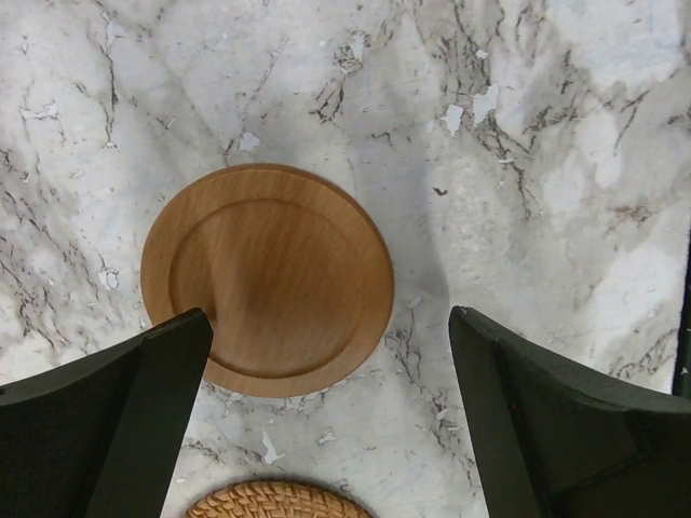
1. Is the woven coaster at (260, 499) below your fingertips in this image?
yes
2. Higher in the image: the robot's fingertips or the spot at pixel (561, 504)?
the robot's fingertips
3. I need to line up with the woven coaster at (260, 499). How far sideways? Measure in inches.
left 1.3
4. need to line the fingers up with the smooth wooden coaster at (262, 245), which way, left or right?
left
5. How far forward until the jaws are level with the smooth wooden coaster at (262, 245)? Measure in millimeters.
18
